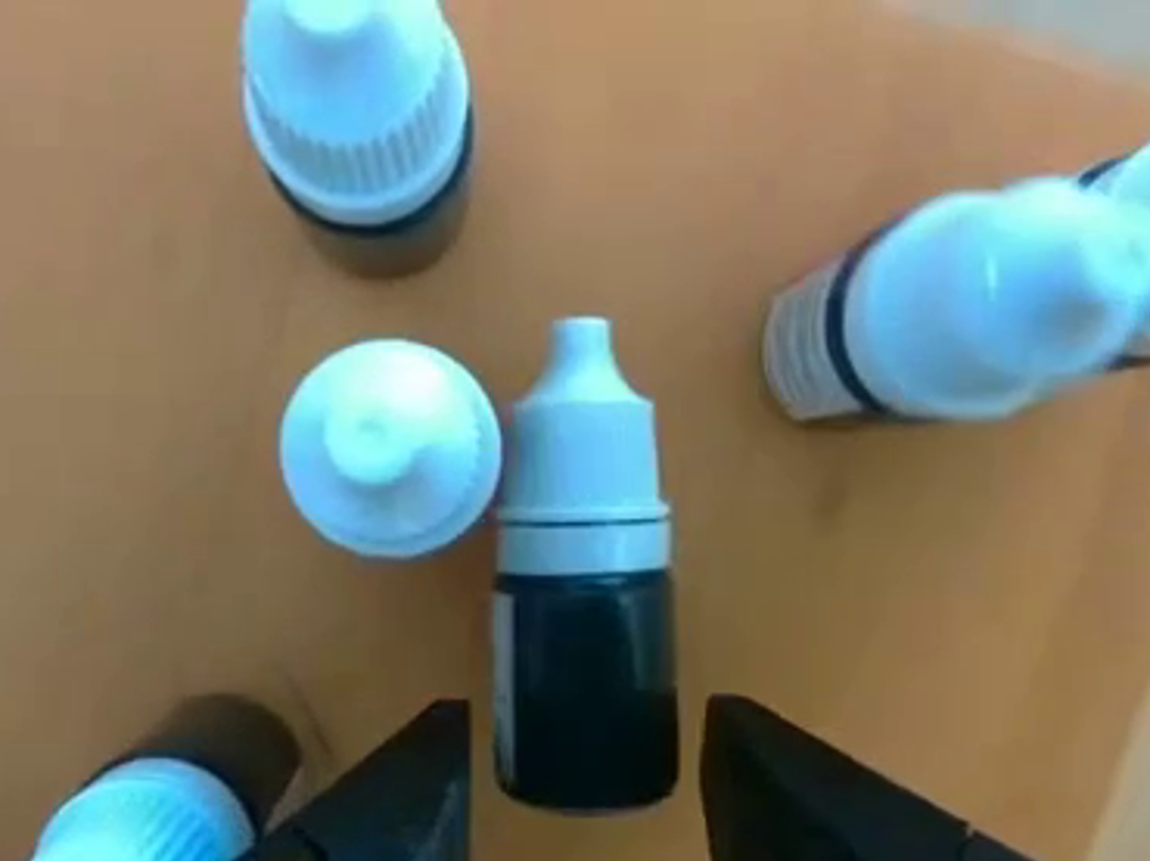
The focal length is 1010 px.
1. Left or right: which direction should I push the white-capped bottle located at (986, 303) to widen its gap from the photo's centre line?
right
2. Which arrow key, left or right, moves a cursor on this image from the white-capped bottle located at (986, 303) toward the white pointed cap located at (390, 421)?
left
